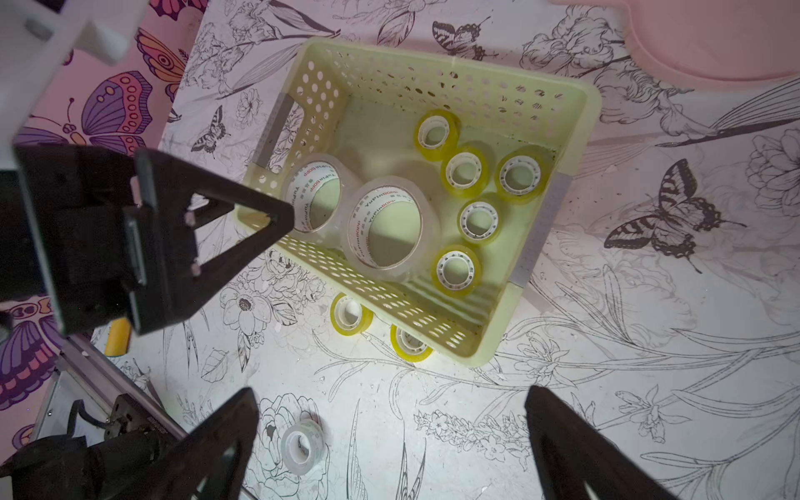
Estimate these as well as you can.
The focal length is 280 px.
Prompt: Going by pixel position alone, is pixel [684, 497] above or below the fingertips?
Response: Below

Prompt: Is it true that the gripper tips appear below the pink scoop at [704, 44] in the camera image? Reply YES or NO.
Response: YES

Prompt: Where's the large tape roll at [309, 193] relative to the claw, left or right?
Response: Left

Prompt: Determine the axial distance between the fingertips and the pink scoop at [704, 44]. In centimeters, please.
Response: Approx. 23.0cm

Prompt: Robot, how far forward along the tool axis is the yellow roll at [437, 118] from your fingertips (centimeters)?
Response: Approx. 27.8cm

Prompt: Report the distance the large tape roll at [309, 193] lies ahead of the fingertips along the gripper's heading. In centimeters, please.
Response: Approx. 29.4cm

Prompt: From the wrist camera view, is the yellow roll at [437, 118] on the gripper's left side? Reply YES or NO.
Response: NO

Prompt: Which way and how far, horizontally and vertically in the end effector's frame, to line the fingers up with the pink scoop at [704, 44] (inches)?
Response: Right 10.6in, up 4.9in

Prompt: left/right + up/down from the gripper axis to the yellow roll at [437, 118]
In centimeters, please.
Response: Right 4.8cm, up 6.6cm

